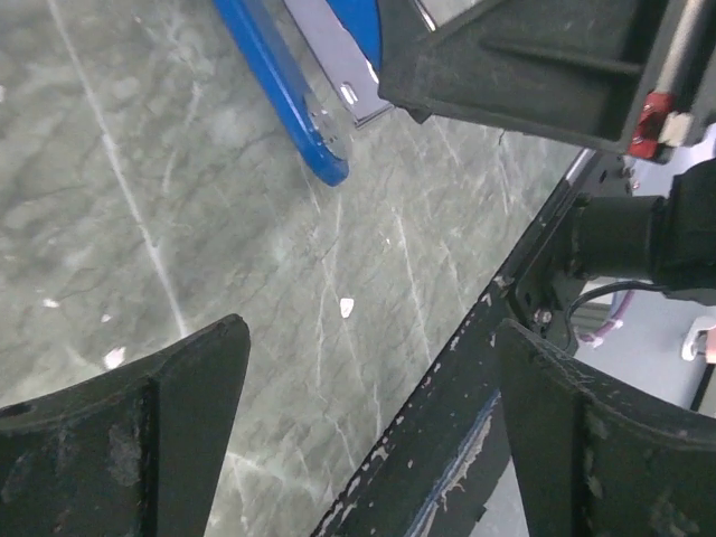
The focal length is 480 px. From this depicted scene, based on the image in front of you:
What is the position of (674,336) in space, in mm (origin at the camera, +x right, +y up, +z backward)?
(384, -82, -558)

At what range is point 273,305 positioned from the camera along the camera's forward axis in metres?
0.222

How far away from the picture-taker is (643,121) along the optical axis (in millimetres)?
142

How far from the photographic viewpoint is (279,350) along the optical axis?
0.225 meters

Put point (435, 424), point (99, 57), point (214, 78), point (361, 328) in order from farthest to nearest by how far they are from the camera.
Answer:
1. point (435, 424)
2. point (361, 328)
3. point (214, 78)
4. point (99, 57)

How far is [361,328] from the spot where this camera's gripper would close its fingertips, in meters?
0.107

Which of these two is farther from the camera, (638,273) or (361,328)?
(638,273)

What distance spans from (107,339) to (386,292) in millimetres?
136

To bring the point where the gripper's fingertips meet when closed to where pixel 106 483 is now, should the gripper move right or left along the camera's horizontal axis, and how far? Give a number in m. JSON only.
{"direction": "left", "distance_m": 0.043}

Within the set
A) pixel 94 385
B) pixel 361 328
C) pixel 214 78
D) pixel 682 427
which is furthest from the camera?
pixel 361 328

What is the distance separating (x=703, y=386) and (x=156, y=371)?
2.461 feet

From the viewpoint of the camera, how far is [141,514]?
88mm

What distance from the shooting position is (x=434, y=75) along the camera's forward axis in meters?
0.156

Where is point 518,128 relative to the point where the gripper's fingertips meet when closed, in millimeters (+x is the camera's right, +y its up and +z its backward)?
(47, 63, 0)

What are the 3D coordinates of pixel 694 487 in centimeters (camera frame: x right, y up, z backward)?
(3.8, -2.5, -5.1)

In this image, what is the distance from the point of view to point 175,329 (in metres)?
0.196

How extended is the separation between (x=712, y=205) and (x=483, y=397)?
0.186m

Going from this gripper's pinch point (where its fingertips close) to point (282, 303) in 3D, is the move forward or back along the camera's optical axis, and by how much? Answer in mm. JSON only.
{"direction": "forward", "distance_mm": 76}

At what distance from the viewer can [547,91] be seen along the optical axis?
14.8 cm

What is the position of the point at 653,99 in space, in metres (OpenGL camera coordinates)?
(0.089, 0.051, -0.139)

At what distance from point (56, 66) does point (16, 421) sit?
140 millimetres

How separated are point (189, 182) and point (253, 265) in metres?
0.043

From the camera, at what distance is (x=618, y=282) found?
0.347 m

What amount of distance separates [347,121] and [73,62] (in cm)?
11.6

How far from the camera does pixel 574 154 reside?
1.256 ft

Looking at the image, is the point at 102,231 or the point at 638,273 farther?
the point at 638,273

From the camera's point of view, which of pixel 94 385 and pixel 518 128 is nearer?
pixel 94 385
